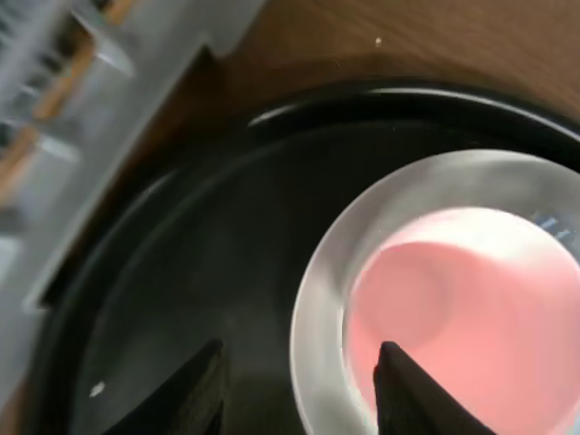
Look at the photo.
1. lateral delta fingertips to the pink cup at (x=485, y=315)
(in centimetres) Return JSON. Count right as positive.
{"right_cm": 9.7}
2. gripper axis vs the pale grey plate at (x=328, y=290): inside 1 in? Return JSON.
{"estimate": false}
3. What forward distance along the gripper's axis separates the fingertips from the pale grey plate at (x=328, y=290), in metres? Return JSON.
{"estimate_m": 0.094}
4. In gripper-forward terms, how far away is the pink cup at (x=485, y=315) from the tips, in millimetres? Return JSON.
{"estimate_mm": 95}
